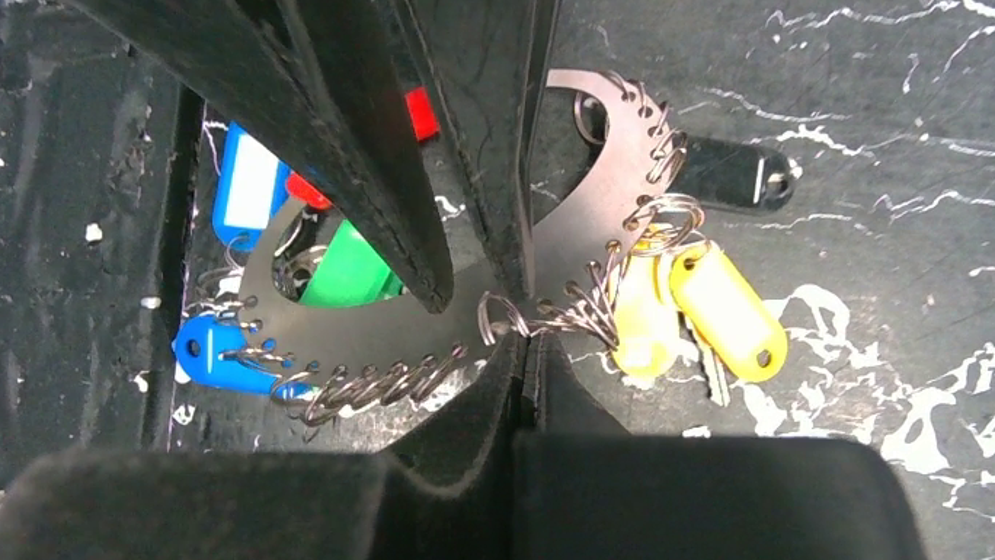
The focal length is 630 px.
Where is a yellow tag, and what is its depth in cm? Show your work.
Position in the image: (717, 300)
Edge pixels: (682, 254), (774, 374)
Size in pixels = sqrt((774 - 682)^2 + (374 - 254)^2) = 151 px
Physical size: about 4.9 cm
Distance from the camera = focal length * physical size / size in pixels = 630 * 4.9 / 151 = 20.4 cm
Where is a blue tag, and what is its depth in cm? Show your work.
Position in the image: (250, 198)
Edge pixels: (219, 184), (286, 195)
Size in pixels = sqrt((286 - 219)^2 + (195 - 184)^2) = 68 px
Physical size: about 2.1 cm
Distance from the camera = focal length * physical size / size in pixels = 630 * 2.1 / 68 = 19.5 cm
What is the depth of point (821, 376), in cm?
20.4
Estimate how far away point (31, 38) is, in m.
0.21
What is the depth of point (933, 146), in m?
0.21
